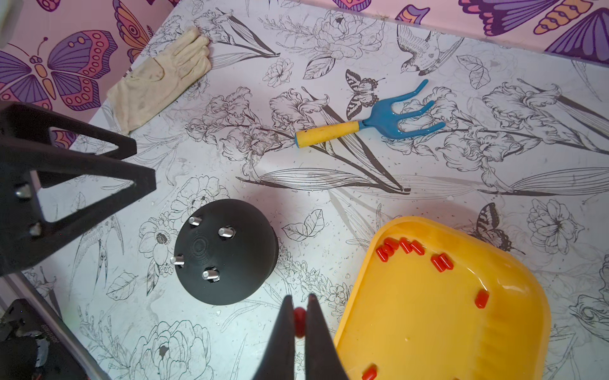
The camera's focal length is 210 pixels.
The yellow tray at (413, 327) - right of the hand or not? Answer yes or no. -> Yes.
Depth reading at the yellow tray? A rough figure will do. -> About 262 mm.
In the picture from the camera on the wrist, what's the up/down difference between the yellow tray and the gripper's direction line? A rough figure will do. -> Down 174 mm.
